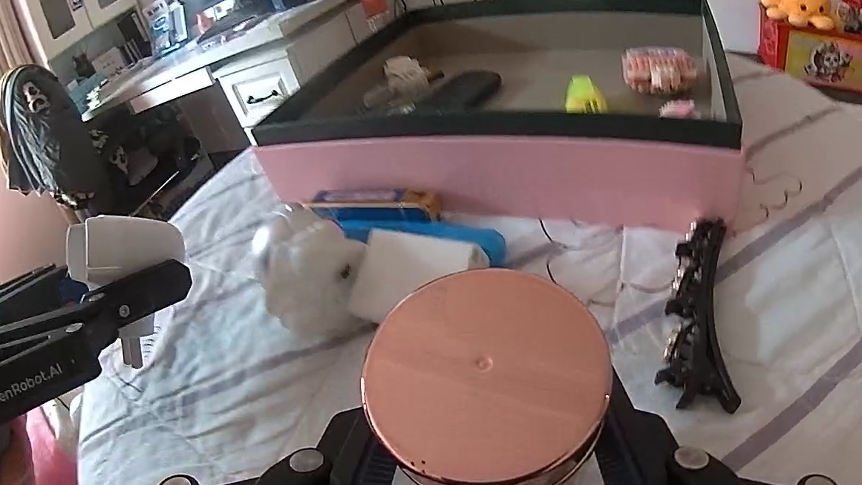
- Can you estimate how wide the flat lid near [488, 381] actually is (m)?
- 0.050 meters
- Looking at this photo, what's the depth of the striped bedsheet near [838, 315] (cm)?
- Maybe 14.9 centimeters.
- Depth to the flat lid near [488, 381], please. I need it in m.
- 0.087 meters, roughly.
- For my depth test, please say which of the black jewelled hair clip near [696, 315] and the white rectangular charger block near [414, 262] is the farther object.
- The white rectangular charger block is further away.
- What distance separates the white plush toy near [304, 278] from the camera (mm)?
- Around 177 millimeters.
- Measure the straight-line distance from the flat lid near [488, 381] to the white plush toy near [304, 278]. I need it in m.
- Roughly 0.120 meters.
